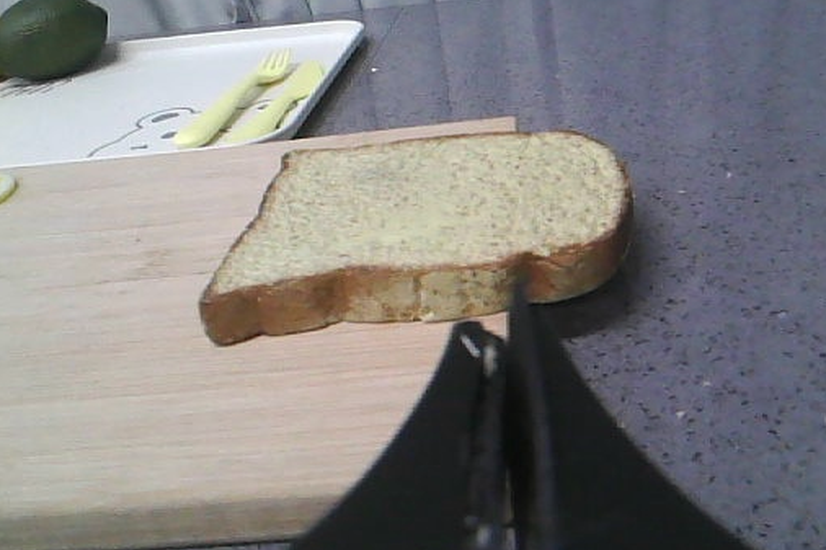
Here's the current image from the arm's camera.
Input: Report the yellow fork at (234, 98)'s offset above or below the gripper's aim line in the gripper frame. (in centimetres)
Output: 7 centimetres down
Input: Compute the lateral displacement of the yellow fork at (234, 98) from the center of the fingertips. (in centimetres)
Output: 17 centimetres left
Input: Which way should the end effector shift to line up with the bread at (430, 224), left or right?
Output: left
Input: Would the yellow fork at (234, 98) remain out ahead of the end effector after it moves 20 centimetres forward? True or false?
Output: true
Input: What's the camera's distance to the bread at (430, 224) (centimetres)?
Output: roughly 28 centimetres
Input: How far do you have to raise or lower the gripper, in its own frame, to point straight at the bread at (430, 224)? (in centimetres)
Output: 5 centimetres down
